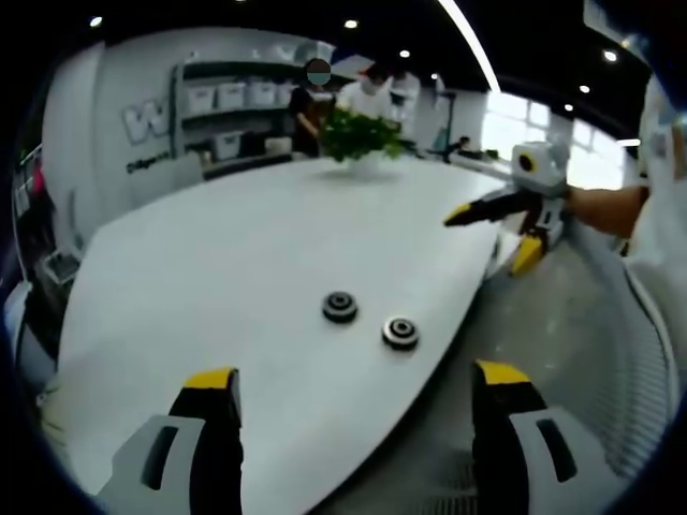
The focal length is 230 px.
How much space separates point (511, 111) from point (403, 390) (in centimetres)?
509.6

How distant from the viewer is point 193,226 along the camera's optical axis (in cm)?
49.4

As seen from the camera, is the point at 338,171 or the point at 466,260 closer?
the point at 466,260

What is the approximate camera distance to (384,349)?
244mm

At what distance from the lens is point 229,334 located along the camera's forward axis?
24.3 centimetres

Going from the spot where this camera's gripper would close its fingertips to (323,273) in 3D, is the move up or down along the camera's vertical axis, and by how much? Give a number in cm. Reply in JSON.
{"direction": "up", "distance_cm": 4.3}

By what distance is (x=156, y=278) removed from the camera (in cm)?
31.2

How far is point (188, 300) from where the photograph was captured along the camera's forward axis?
27.9 centimetres

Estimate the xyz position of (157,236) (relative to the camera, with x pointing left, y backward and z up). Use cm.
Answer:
(52.4, -45.0, 7.2)

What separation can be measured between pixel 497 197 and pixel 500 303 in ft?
0.527

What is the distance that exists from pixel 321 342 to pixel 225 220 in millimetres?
449

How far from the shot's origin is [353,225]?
1.671 ft

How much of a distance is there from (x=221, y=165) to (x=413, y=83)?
3.671m

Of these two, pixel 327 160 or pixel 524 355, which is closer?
pixel 524 355

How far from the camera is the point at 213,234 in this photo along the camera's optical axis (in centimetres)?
45.6

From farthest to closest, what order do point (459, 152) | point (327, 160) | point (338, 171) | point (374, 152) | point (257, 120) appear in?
point (459, 152)
point (257, 120)
point (327, 160)
point (338, 171)
point (374, 152)

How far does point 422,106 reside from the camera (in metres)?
3.685

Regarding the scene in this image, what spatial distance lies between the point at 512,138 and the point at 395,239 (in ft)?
15.247

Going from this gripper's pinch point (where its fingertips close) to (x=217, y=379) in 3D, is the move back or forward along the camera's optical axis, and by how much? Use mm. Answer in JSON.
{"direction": "back", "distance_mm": 35}

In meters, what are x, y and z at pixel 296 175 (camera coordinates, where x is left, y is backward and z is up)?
(0.244, -0.958, 0.396)

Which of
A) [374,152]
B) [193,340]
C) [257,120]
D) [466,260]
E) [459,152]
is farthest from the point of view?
[459,152]

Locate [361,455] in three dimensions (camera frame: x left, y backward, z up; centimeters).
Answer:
(-0.9, -14.3, -16.5)

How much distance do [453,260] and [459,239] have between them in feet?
0.349

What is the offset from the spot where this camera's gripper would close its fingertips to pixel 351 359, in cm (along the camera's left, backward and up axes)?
(0.3, -11.5, -4.6)

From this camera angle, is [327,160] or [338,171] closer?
[338,171]

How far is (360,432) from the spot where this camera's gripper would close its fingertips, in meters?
0.104

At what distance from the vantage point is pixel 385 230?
500mm
